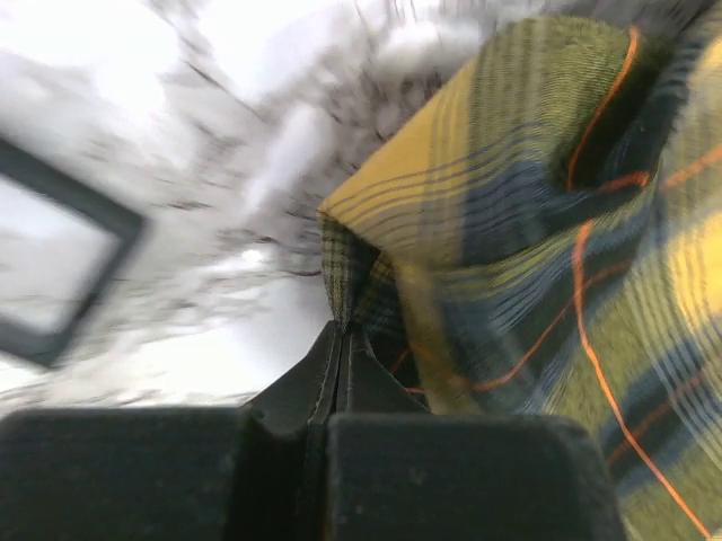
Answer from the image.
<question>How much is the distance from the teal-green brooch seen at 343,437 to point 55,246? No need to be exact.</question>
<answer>No teal-green brooch in view, so I can't say.</answer>
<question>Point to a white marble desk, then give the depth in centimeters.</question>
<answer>169,113, 13 cm</answer>
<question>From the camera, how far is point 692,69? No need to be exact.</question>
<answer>about 14 cm</answer>
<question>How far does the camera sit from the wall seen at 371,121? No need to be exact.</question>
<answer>I can't see the wall here.</answer>
